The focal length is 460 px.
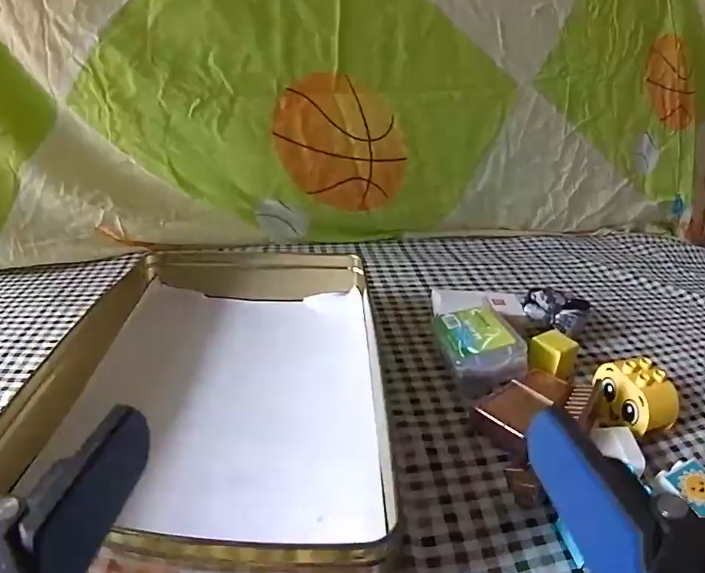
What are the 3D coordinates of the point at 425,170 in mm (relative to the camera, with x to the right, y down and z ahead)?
(87, -137, 529)

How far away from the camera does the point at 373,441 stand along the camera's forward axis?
9.96 inches

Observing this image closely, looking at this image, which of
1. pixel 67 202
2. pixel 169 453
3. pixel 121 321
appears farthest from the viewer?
pixel 67 202

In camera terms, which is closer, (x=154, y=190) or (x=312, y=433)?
(x=312, y=433)

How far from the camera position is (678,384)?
0.298m

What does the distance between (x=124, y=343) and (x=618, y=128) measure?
2.221ft

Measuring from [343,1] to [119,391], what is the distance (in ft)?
1.422

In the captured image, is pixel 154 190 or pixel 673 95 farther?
pixel 673 95

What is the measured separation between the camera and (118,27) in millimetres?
378

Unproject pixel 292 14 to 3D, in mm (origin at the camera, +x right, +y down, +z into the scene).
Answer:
(-61, -287, 421)

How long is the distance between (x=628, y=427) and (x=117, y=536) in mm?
285

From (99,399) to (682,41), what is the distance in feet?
2.915

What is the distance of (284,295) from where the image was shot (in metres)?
0.410

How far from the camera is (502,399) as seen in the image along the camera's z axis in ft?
0.886

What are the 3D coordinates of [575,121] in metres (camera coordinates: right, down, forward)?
(0.308, -0.223, 0.547)

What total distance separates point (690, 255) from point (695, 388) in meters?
0.372

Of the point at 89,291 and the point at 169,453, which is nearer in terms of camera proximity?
the point at 169,453

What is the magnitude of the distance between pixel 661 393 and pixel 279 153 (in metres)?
0.425

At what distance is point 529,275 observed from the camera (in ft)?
1.632

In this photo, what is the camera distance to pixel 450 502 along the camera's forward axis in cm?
21.6

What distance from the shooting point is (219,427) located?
25.5 cm

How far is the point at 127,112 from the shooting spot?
16.80 inches

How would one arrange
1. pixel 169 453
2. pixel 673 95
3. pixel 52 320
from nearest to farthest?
pixel 169 453, pixel 52 320, pixel 673 95
